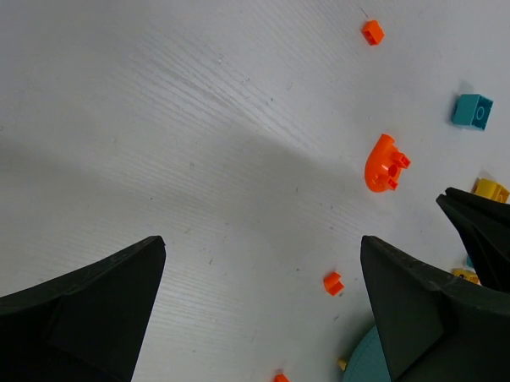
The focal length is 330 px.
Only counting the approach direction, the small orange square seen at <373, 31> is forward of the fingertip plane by 18.7 cm.
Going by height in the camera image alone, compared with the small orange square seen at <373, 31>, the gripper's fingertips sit lower.
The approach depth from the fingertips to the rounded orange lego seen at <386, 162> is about 14.2 cm.
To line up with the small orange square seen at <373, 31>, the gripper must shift right.
